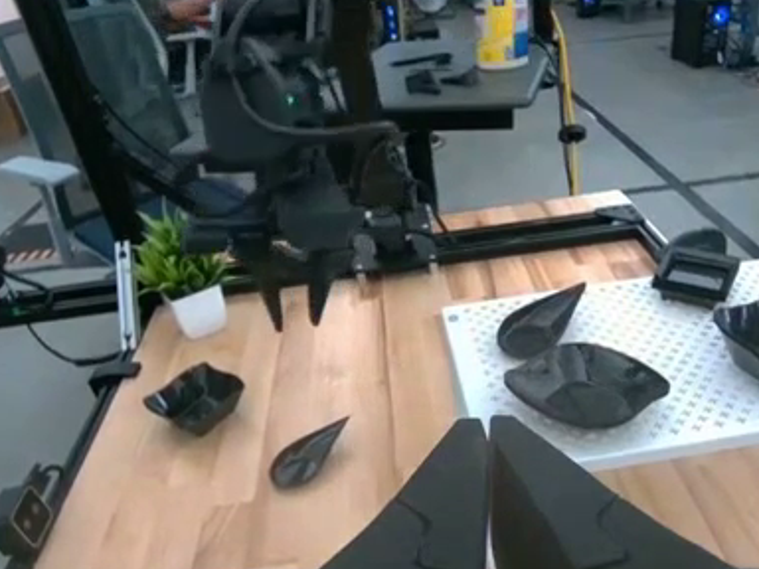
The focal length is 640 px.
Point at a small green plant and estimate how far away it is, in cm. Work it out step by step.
Location: (176, 273)
Opposite edges: (180, 216), (180, 297)
Span in the image = 297 - 216 = 81 px
Actual span ~ 10.6 cm
Depth = focal length * actual span / span in the image = 640 * 10.6 / 81 = 83.8 cm
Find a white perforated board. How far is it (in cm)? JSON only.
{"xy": [720, 411], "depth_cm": 44.9}
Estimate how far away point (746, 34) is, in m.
4.592
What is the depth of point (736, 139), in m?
3.499
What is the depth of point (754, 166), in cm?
317.4
